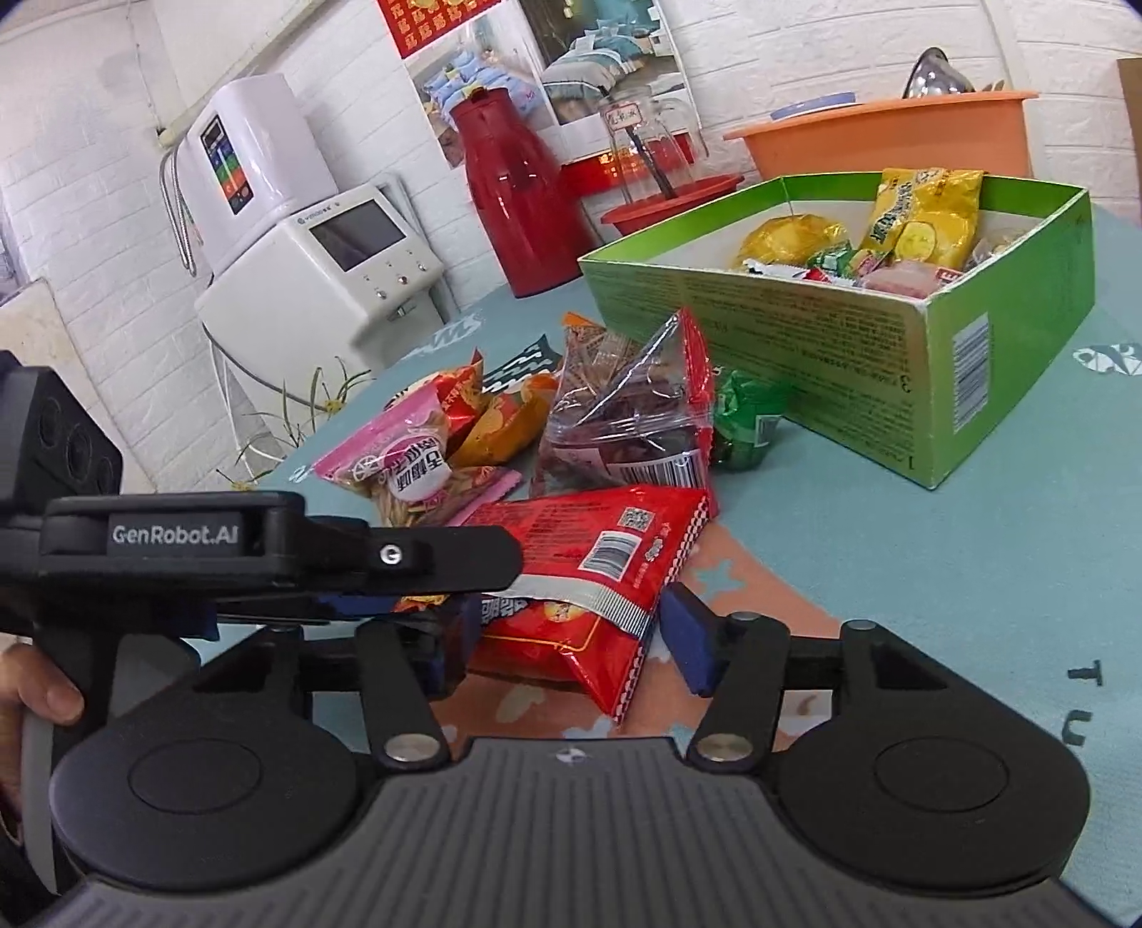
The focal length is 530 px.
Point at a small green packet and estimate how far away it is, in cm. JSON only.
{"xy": [749, 420], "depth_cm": 19.8}
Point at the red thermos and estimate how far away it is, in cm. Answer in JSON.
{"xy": [514, 200], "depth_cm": 62.6}
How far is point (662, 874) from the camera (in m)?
0.038
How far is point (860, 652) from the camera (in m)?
0.076
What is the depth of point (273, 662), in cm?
7.3
